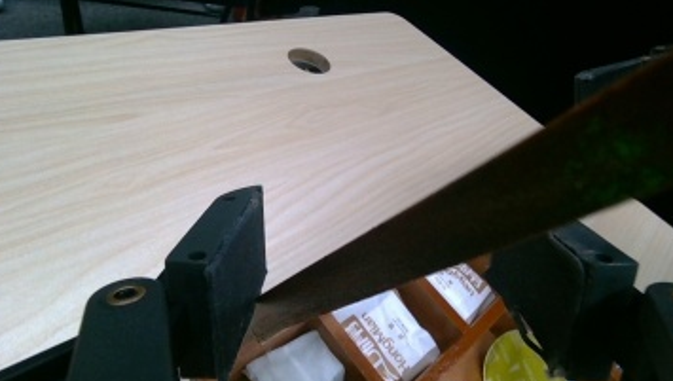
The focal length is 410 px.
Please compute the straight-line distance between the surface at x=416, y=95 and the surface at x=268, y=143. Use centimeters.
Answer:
21.9
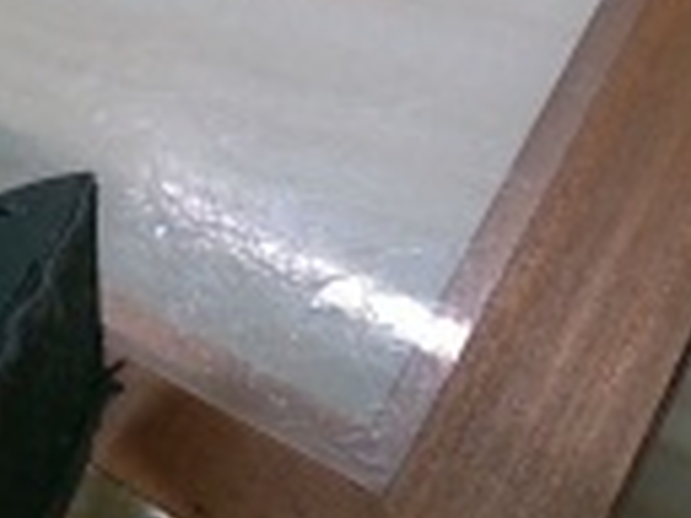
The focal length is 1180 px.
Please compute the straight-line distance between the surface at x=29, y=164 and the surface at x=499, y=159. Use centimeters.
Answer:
7.3
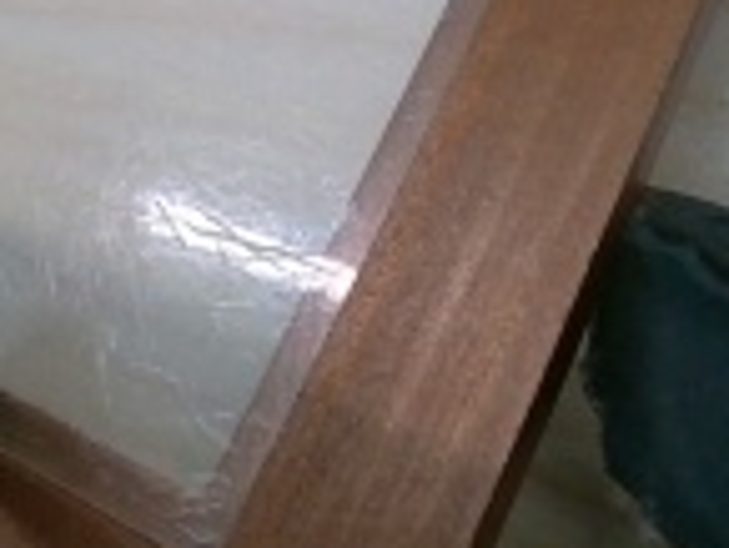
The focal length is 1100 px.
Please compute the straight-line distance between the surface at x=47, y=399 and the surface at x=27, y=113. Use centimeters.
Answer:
4.5
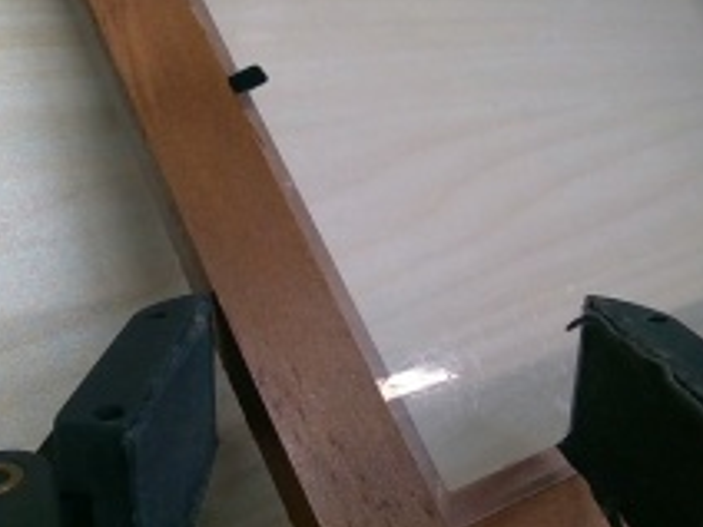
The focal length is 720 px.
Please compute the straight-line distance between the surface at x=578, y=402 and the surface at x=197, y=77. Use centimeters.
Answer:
7.8
